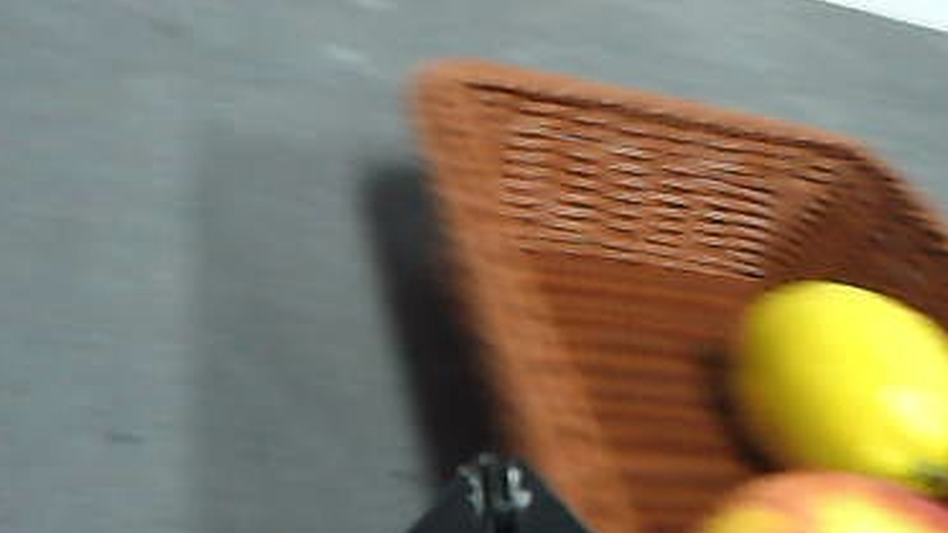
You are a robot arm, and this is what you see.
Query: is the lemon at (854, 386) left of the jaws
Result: no
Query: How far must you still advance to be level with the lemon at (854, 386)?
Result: Moving straight along its axis, the tool tip reaches the level of the lemon at (854, 386) after 16.4 centimetres.
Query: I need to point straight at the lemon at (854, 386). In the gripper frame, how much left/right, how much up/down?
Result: The sideways and vertical offset from the gripper's axis to the lemon at (854, 386) is 9.5 centimetres right and 6.7 centimetres down.
